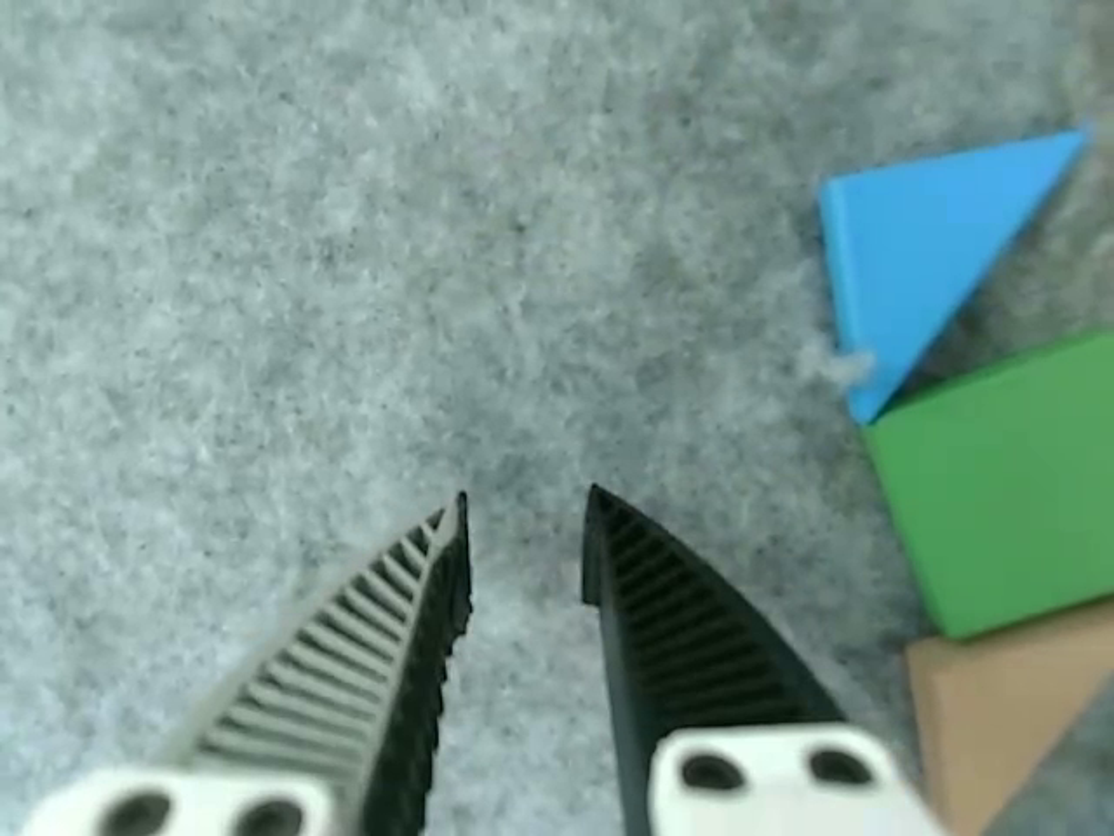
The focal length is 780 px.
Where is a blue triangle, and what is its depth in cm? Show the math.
Pixel: (923, 244)
Edges: (842, 176), (978, 282)
Size in the image = sqrt((978 - 842)^2 + (282 - 176)^2) = 172 px
Physical size ≈ 2.3 cm
Distance from the camera = focal length * physical size / size in the image = 780 * 2.3 / 172 = 10.4 cm
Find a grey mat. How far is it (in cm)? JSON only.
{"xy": [263, 262], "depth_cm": 12.4}
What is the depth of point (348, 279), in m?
0.124
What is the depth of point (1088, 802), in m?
0.128
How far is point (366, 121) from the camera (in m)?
0.120
